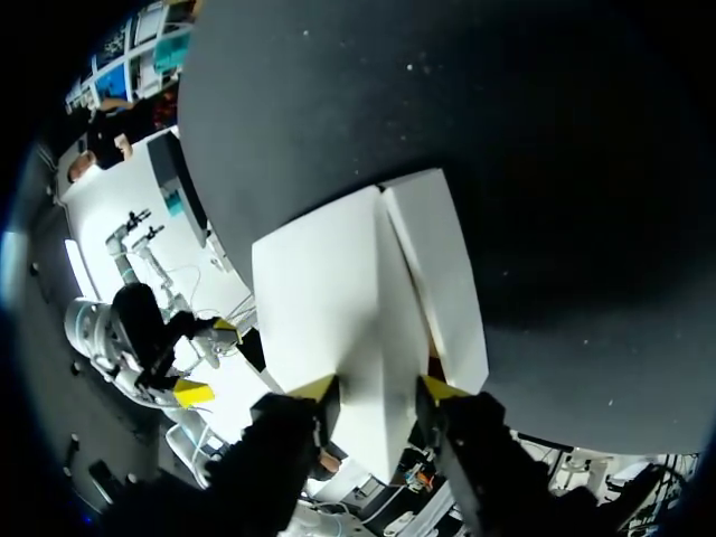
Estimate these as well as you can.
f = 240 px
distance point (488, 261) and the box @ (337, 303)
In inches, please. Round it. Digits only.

3

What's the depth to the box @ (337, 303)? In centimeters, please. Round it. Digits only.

11

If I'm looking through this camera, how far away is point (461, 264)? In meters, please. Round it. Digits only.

0.11

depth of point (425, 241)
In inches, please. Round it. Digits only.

4

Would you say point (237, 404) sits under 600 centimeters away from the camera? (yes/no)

Yes.

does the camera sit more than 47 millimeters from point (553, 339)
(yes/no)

Yes.

